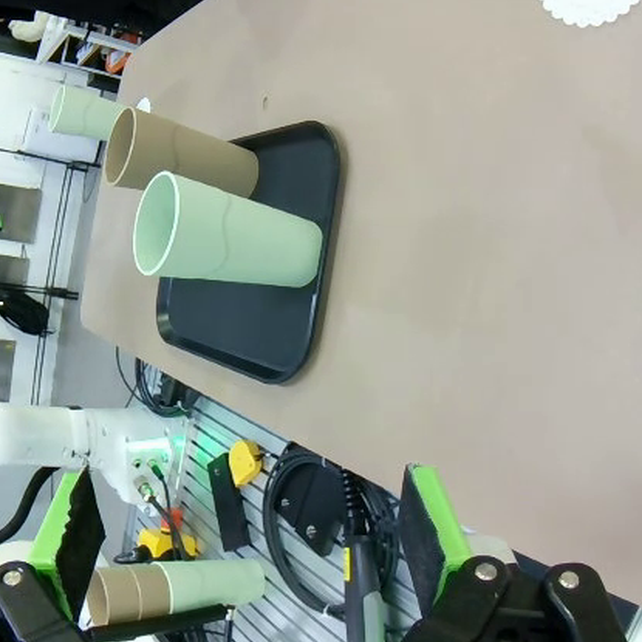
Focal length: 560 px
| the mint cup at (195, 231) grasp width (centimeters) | 7.3 |
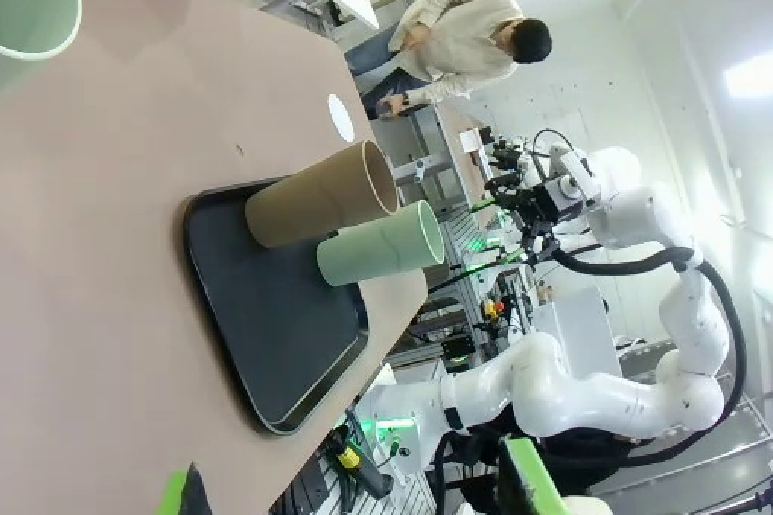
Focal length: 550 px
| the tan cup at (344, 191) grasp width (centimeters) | 6.9 |
